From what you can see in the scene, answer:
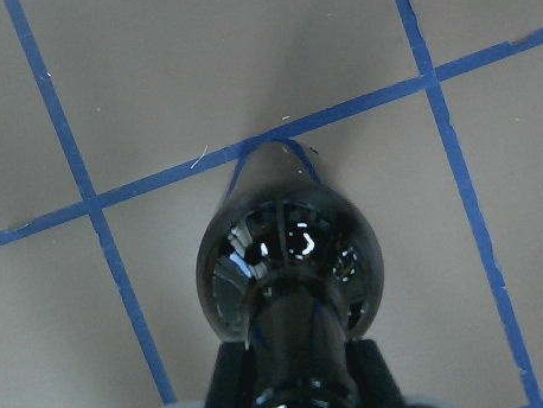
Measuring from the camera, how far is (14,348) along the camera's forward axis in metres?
0.397

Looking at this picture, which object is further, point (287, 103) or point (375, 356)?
point (287, 103)

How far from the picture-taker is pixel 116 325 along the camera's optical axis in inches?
15.41

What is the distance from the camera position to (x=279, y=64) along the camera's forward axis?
355 mm

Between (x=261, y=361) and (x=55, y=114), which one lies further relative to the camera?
(x=55, y=114)

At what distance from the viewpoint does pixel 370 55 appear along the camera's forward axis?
35.2cm

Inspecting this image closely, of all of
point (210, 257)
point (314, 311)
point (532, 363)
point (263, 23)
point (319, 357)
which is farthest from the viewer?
point (532, 363)

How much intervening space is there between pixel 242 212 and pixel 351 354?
0.072m

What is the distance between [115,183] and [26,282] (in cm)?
9.8

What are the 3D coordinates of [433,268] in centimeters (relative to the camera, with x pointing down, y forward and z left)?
(4.3, 37.6, -10.9)

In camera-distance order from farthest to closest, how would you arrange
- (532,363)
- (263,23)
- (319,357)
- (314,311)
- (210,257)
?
(532,363)
(263,23)
(210,257)
(314,311)
(319,357)

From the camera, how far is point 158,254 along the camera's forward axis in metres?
0.381

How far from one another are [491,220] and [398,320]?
3.63 inches

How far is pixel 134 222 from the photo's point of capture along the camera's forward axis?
378 millimetres

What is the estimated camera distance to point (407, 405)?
12.2cm

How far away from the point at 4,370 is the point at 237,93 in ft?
0.861

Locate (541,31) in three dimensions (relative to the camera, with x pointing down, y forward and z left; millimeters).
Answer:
(-110, 346, -172)

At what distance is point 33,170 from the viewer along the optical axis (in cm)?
37.4

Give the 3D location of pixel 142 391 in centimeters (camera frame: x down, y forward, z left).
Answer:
(13.4, 40.0, 9.2)

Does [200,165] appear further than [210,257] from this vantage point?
Yes

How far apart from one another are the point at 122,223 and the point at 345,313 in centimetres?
22.6

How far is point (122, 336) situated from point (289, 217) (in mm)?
240

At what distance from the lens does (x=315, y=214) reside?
7.92 inches
